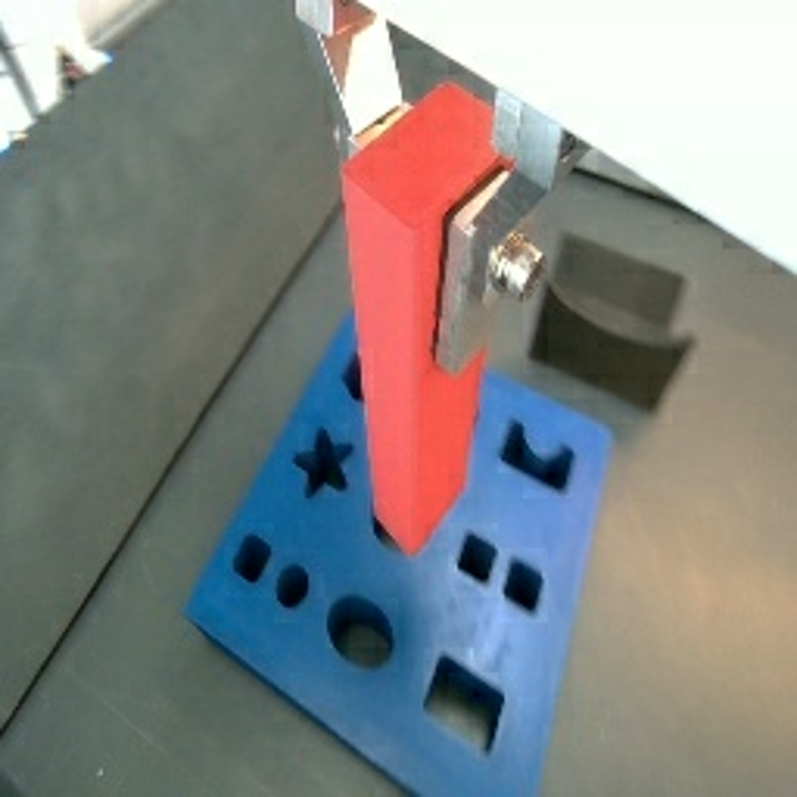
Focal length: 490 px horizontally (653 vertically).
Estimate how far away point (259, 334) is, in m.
0.48
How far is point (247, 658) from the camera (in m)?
0.30
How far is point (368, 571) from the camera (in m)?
0.32
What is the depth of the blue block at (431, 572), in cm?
31.4
